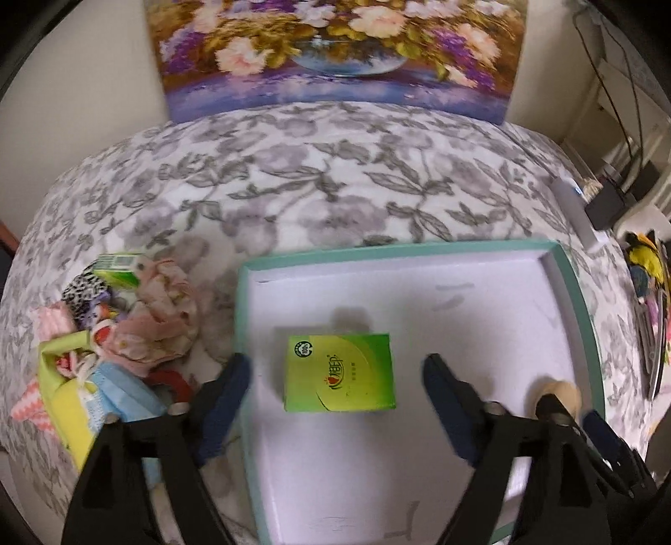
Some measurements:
(1) The small green rectangular tissue pack @ x=339, y=372 — depth? Use inches. Use a full sentence.
Solution: Seen from the camera, the small green rectangular tissue pack @ x=339, y=372 lies at a depth of 5.6 inches.
(2) please estimate depth for the surface at x=439, y=351
Use inches. Use a full sentence.
Solution: The camera is separated from the surface at x=439, y=351 by 6.7 inches.
(3) So how far is the surface at x=334, y=444 from the surface at x=256, y=396? Use inches. Use a full sentence.
Solution: The distance separating the surface at x=334, y=444 and the surface at x=256, y=396 is roughly 2.4 inches.
(4) Depth comparison between the surface at x=183, y=267 and the surface at x=133, y=384: which is farther? Use a full sentence.
Solution: Out of the surface at x=183, y=267 and the surface at x=133, y=384, the one further from the camera is the surface at x=183, y=267.
(5) how far away is the surface at x=186, y=294 from the small green rectangular tissue pack @ x=339, y=372
Use inches. Use a full sentence.
Solution: Taking depth into account, the small green rectangular tissue pack @ x=339, y=372 and the surface at x=186, y=294 are 4.9 inches apart.
(6) Between the surface at x=439, y=351 and the surface at x=184, y=186, what's the distance? Use inches. Reply in plain English.
Solution: Straight-line distance, the surface at x=439, y=351 to the surface at x=184, y=186: 11.3 inches.
(7) How far back from the lens is the surface at x=256, y=396? Use inches. Use a full sentence.
Solution: The surface at x=256, y=396 appears at a camera distance of 6.1 inches.
